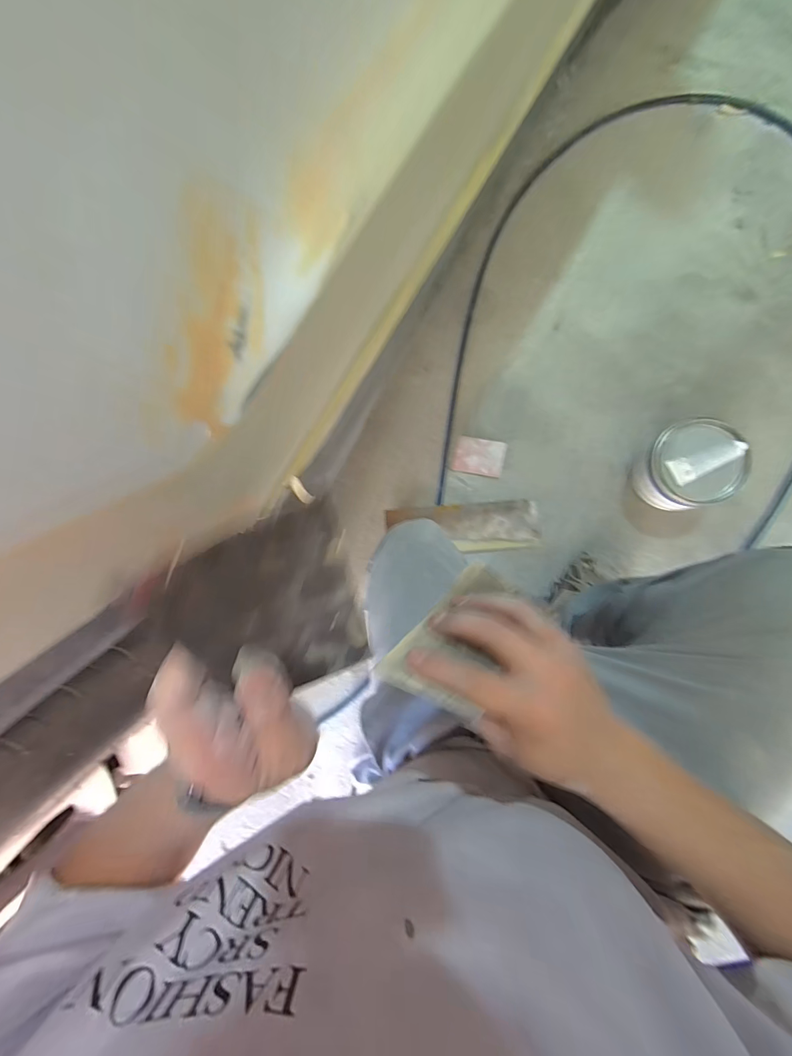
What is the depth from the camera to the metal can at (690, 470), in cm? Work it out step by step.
Edge pixels: (633, 466), (750, 465)
True span parallel to the image plane ~ 21.4 cm
Span in the image = sqrt((750 - 633)**2 + (466 - 465)**2) = 117 px
Focal length ~ 380 px
Distance from the camera = focal length * true span / span in the image = 380 * 21.4 / 117 = 69.5 cm
